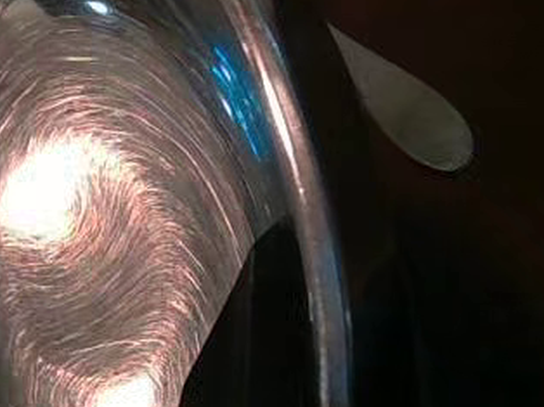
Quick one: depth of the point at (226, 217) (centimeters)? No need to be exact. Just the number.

11

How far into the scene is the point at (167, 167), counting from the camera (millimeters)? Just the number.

118

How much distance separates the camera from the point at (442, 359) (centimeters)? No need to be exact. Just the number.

7

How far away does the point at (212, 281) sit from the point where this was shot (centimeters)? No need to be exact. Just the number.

12

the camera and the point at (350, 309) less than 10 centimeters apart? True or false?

True

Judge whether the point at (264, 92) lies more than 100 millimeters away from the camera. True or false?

False

